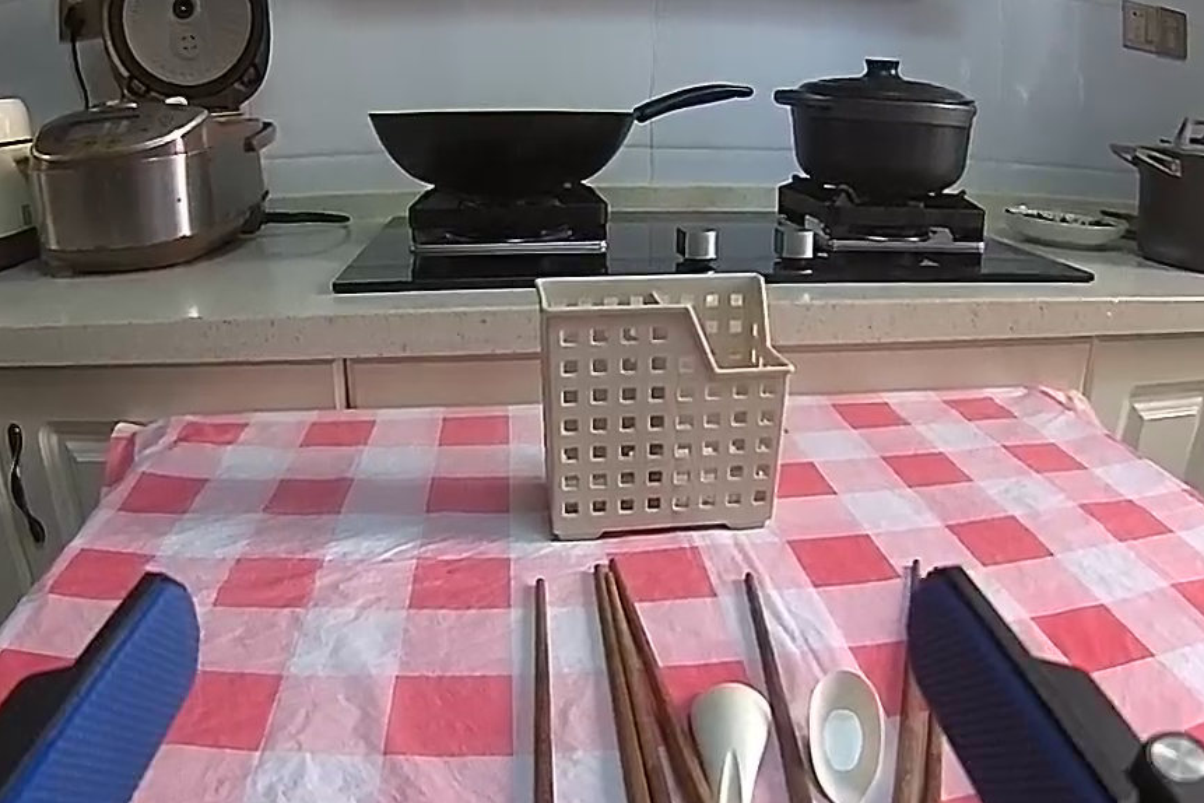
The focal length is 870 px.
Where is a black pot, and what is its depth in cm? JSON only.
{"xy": [880, 134], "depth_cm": 93.0}
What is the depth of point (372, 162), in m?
1.28
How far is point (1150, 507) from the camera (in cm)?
52.1
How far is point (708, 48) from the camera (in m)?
1.26
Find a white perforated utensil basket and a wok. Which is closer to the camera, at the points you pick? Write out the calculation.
White perforated utensil basket: at (663, 374), depth ~ 50.4 cm
Wok: at (469, 153), depth ~ 91.1 cm
Compare the depths: 50.4 < 91.1
Closer: white perforated utensil basket
